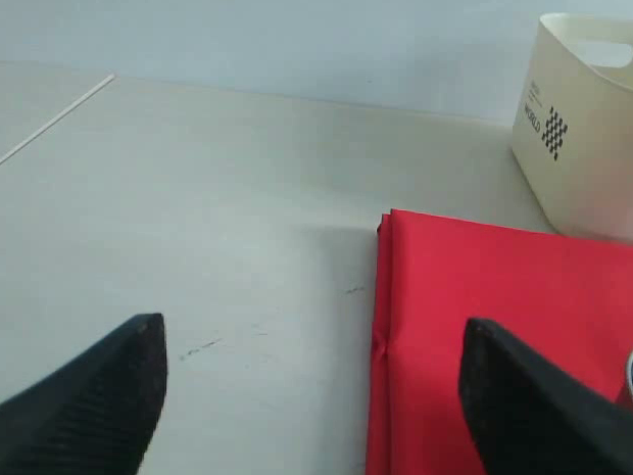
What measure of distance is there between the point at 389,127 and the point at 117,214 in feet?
1.100

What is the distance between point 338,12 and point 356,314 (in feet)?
1.327

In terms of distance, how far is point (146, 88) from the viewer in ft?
2.171

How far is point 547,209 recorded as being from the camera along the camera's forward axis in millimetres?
461

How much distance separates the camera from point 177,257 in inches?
15.74

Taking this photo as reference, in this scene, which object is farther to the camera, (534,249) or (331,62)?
(331,62)

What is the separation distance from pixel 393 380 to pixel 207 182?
11.19 inches

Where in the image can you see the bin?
(587, 119)

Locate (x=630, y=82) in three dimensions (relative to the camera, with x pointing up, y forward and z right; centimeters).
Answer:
(17.4, 56.3, 35.2)

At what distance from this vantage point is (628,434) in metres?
0.074

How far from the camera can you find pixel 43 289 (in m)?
0.364

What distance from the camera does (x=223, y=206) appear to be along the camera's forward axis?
0.459m

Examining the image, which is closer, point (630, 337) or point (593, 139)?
point (630, 337)

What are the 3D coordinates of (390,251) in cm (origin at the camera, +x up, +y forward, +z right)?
(-1.1, 38.1, 5.6)

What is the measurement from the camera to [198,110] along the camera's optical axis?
618 millimetres

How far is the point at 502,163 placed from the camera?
552mm

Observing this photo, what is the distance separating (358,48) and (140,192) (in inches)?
13.00

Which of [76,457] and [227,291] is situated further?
[227,291]
